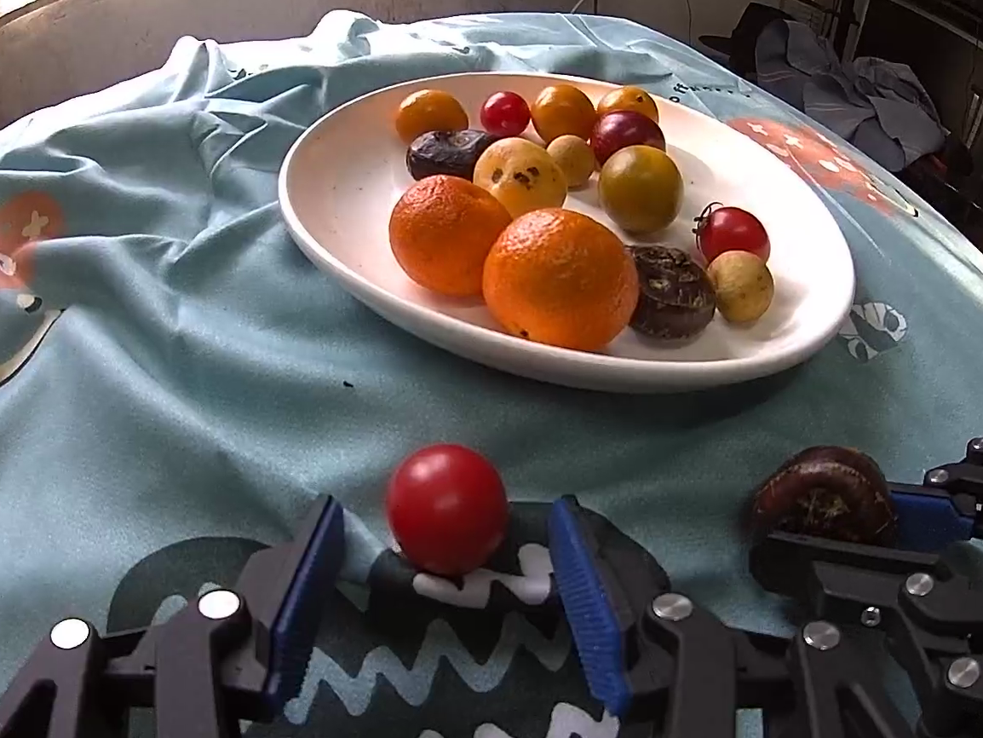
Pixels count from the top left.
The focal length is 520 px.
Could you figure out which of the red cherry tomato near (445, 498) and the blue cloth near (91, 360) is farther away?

The blue cloth.

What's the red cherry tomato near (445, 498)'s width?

2.8 cm.

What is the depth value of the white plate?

22.9 cm.

